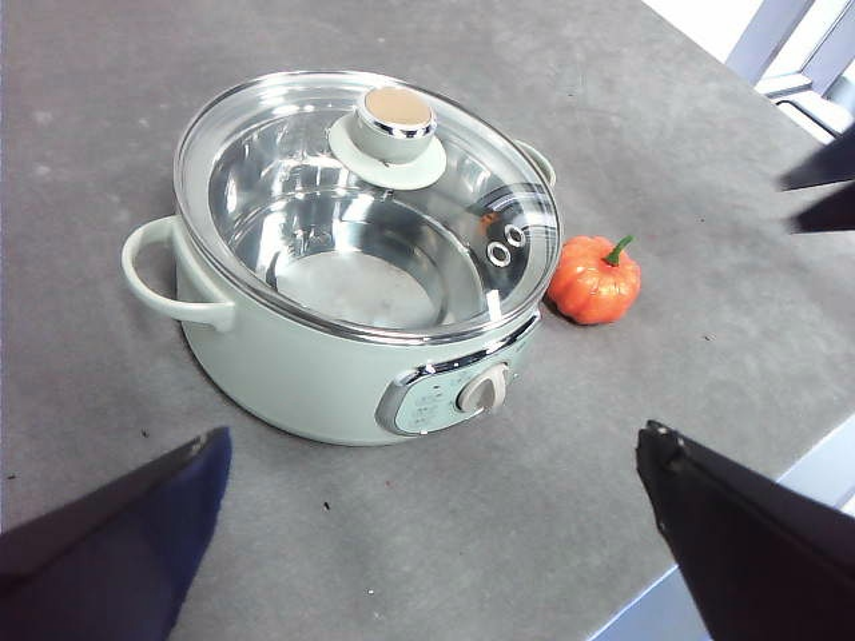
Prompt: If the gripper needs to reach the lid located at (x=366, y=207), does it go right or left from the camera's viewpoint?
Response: Left.

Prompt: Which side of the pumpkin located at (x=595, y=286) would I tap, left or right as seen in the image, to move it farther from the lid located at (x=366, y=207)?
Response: Left.

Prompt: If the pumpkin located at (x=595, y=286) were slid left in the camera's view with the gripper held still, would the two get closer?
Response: Yes.

